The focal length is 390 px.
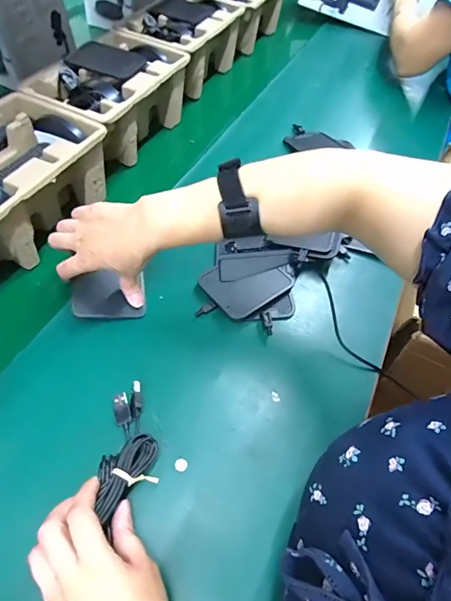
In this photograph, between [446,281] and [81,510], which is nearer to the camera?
[446,281]

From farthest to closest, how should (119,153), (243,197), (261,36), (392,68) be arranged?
(261,36) → (392,68) → (119,153) → (243,197)

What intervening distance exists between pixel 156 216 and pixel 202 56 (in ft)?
1.531

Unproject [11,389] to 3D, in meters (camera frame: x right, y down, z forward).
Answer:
(-0.224, 0.093, 0.411)

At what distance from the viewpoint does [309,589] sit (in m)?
0.197

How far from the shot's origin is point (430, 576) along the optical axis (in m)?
0.167

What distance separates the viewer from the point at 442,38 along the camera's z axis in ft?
2.363

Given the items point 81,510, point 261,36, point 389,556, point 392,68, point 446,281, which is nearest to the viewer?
point 389,556

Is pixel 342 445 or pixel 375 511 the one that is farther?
pixel 342 445

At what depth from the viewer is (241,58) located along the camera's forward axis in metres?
0.842

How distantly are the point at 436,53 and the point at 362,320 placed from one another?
62.5 cm

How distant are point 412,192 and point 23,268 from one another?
435mm

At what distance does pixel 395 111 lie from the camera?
0.832 meters

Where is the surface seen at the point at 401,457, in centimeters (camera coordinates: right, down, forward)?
(9.4, 8.4, 21.0)

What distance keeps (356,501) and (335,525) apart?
0.056 feet

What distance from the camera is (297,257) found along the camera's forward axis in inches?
19.43

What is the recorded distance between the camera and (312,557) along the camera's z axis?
20.6 centimetres

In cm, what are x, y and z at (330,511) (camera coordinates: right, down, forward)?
(5.9, 11.9, 22.2)

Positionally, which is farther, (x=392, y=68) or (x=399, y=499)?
(x=392, y=68)

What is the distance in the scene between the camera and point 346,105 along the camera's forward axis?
2.719 feet

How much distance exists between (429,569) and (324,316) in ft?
1.048

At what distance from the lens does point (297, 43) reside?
1.005m

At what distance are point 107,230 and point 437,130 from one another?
30.00 inches
